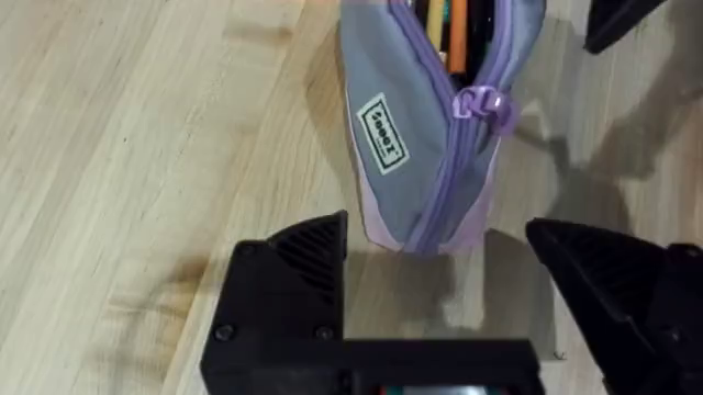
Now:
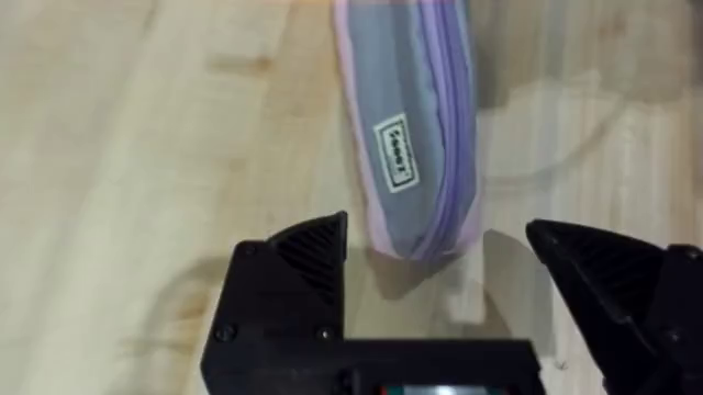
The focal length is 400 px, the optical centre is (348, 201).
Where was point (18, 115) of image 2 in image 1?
[31, 65]
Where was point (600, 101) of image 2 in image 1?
[615, 98]
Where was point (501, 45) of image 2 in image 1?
hidden
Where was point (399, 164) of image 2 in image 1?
moved
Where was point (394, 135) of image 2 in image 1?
moved
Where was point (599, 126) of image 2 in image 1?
[613, 123]
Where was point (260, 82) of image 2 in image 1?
[278, 52]
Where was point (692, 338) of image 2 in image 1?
on the gripper
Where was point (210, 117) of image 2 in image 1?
[225, 82]
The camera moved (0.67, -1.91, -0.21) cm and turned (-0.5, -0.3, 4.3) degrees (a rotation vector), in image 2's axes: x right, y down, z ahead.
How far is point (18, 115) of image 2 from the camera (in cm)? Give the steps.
In image 1: (31, 65)
Lens distortion: small
Without the rotation = (31, 65) rotated by (0.5, 0.3, -4.3) degrees = (24, 86)
Parallax in y = 86 - 115 = -29 px
Pixels from centre = 86 - 201 = -115 px
Depth = (focal length · move down - pixels from centre · move ahead) / parallax = (400 · (-1.91) - (-115) · (-0.21)) / (-29) = (-764 - 24.15) / (-29) = -788.15 / (-29) = 27.2 cm
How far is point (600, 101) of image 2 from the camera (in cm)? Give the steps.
In image 1: (615, 98)
Lens distortion: small
Without the rotation = (615, 98) rotated by (0.5, 0.3, -4.3) degrees = (610, 74)
Parallax in y = 74 - 101 = -27 px
Pixels from centre = 74 - 201 = -127 px
Depth = (focal length · move down - pixels from centre · move ahead) / parallax = (400 · (-1.91) - (-127) · (-0.21)) / (-27) = (-764 - 26.67) / (-27) = -790.67 / (-27) = 29.3 cm
